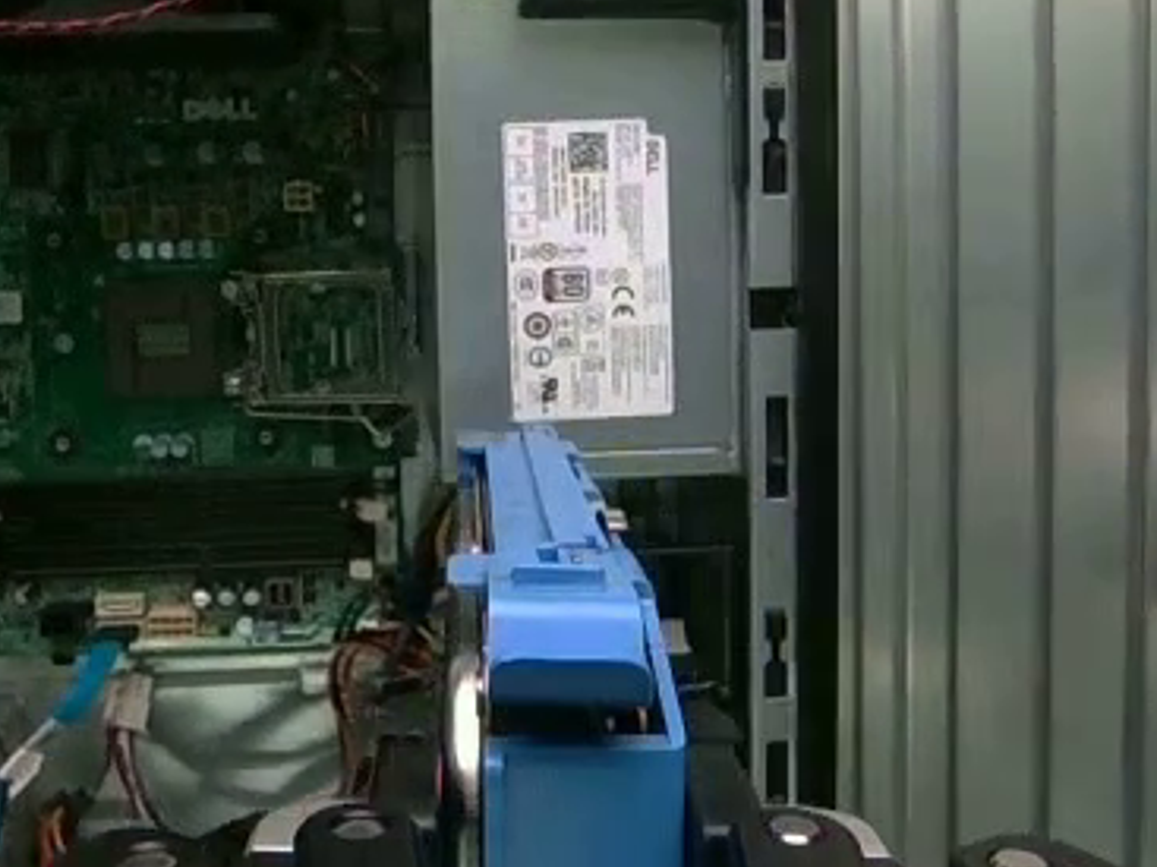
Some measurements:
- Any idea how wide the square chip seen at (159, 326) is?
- about 0.039 metres
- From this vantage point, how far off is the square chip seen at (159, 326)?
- about 0.455 metres
